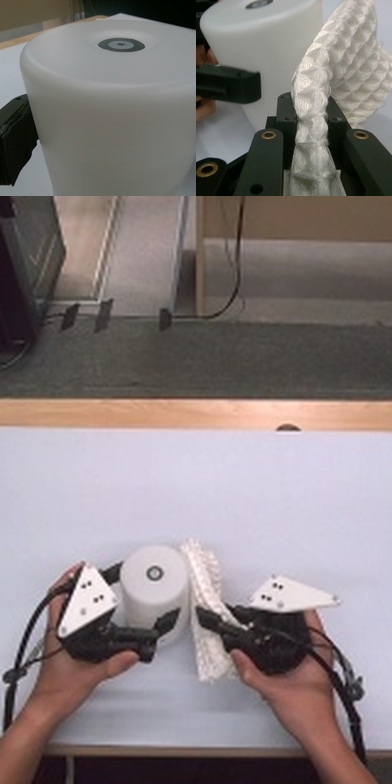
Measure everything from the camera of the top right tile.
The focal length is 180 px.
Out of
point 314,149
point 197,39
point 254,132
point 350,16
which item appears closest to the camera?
point 314,149

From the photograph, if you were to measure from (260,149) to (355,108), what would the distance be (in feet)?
0.318

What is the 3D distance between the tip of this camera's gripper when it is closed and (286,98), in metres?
0.020

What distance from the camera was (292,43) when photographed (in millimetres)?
127

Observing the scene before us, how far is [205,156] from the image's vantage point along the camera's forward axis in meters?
0.198

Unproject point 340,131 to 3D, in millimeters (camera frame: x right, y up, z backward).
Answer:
(21, -15, -79)

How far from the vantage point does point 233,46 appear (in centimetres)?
12.3

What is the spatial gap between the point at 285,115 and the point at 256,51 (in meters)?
0.063

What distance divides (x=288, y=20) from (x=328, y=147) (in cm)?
7.0

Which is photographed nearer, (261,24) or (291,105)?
(291,105)

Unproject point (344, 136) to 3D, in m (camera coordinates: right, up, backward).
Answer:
(0.022, -0.017, -0.079)

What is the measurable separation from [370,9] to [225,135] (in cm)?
19.3

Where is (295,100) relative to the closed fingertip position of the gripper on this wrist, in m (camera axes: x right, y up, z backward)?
(-0.005, 0.005, 0.029)

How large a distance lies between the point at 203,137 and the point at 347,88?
185 mm

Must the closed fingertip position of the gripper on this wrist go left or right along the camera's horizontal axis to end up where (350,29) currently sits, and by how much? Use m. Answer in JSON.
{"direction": "right", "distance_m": 0.025}

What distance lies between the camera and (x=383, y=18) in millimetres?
311

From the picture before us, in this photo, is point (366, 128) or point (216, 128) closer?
point (366, 128)

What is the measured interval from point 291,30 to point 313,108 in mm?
55

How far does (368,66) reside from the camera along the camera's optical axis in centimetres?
12.7

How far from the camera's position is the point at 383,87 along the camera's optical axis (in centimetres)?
14.1

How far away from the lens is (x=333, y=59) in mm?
95

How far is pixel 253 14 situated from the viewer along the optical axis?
121 millimetres

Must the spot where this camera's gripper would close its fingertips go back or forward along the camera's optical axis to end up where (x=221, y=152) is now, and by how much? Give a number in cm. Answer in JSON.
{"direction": "forward", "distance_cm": 8.4}

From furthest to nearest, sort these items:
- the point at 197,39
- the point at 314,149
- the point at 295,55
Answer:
1. the point at 197,39
2. the point at 295,55
3. the point at 314,149

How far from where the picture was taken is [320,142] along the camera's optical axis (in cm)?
7.2

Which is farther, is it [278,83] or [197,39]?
[197,39]

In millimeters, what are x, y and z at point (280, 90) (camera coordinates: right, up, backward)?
(-11, 5, -140)
